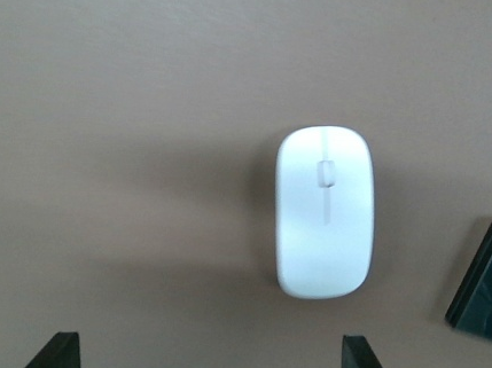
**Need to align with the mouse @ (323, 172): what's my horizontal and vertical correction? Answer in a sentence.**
Before approaching the mouse, the arm must first move 6.1 centimeters right and 5.5 centimeters up.

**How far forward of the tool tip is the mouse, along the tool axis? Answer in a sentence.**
The fingertips would come level with the mouse after a forward move of 11.0 centimeters.

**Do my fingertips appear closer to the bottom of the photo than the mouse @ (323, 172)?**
Yes.

